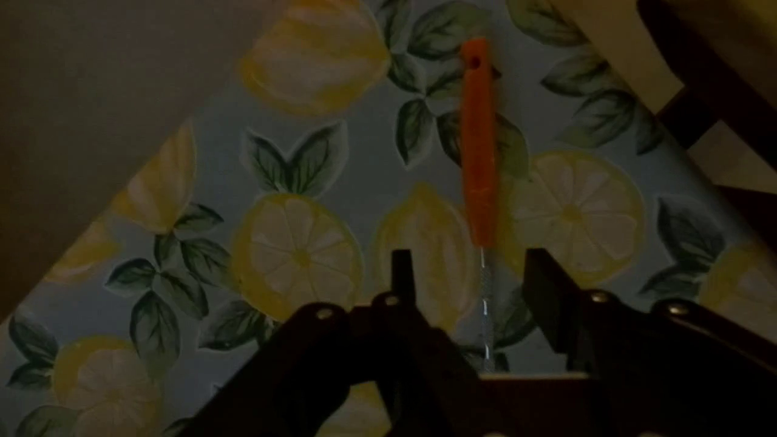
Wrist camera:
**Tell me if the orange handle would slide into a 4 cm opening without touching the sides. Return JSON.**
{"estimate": true}

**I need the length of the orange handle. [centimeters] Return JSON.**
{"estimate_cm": 10.6}

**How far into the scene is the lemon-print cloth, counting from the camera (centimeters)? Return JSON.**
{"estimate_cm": 24.9}

